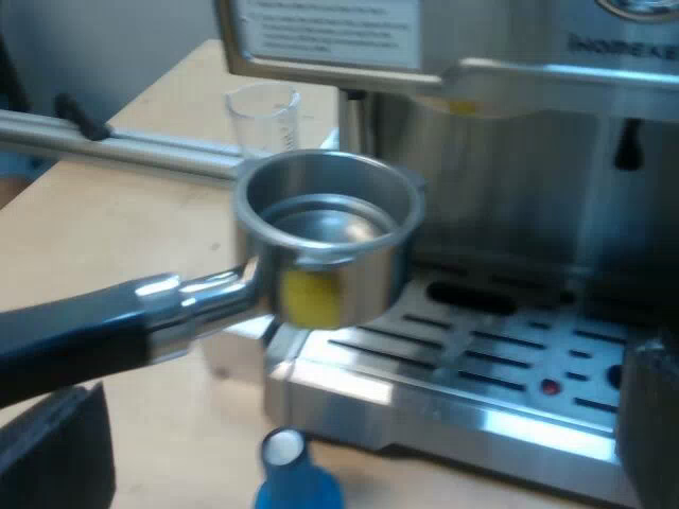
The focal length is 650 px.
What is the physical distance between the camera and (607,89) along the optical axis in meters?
0.217

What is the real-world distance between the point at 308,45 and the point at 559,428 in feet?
0.729

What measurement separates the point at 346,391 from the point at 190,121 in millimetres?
435

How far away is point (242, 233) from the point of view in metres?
0.191

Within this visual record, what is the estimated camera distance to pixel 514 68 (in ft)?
0.732

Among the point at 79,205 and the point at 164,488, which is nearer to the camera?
the point at 164,488

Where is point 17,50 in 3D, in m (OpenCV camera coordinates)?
(-0.779, -0.508, 1.534)

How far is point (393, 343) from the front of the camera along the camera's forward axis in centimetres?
37.6

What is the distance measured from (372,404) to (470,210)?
13.8 cm

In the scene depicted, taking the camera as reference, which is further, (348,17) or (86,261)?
(86,261)

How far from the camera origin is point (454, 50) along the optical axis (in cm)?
22.6

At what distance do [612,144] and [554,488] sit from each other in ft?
0.626

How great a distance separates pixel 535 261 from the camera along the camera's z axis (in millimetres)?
412

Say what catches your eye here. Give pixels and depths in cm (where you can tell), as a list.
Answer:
- wooden table (106, 233): 56.3 cm
- steel bar (127, 143): 61.3 cm
- blue tamper (292, 477): 31.5 cm
- measuring glass (265, 111)

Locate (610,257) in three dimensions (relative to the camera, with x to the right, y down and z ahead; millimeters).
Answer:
(158, -5, 394)

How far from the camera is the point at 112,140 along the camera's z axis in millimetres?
620

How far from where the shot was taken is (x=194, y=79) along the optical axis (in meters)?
0.763

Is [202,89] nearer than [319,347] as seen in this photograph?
No
